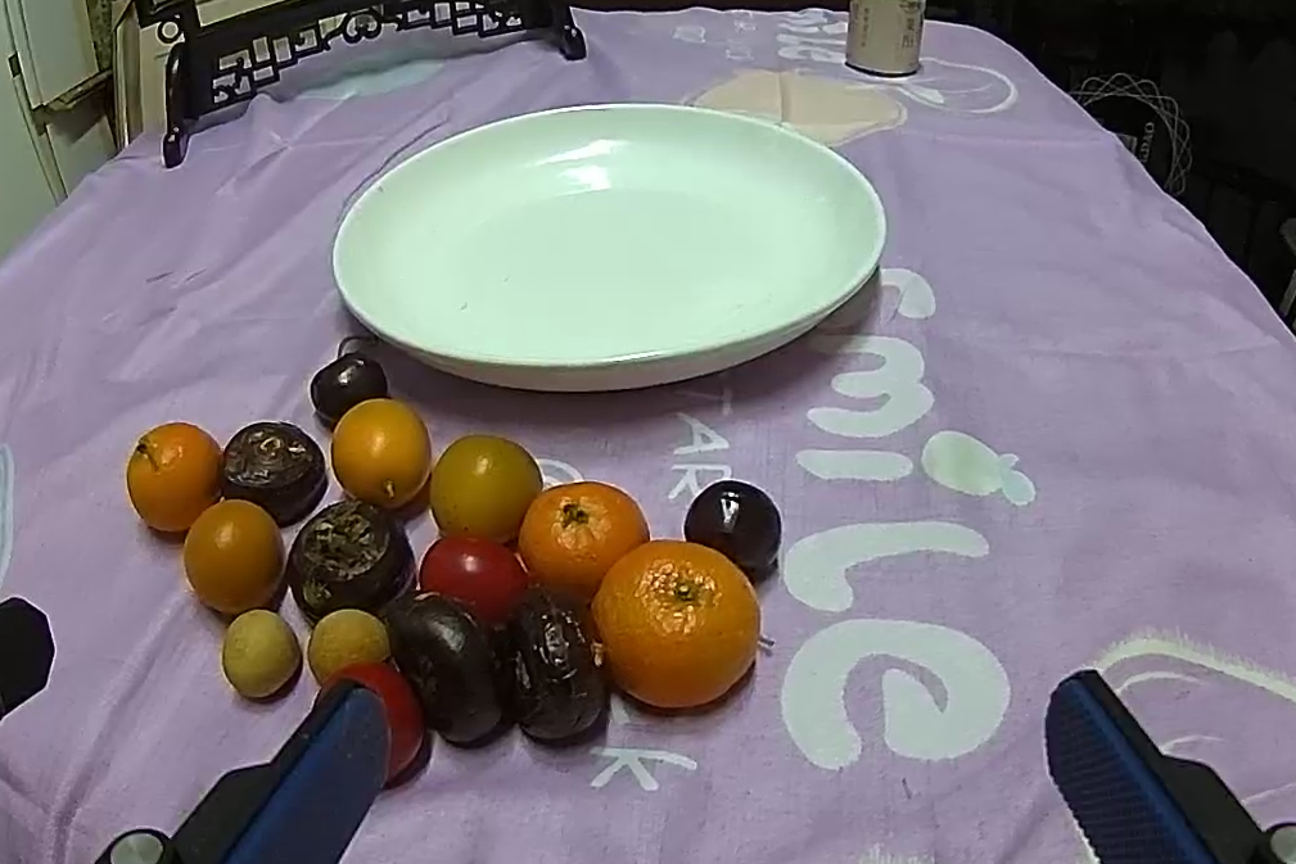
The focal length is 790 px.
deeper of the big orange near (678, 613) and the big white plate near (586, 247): big white plate
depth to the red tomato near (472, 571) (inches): 8.7
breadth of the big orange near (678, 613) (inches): 1.7
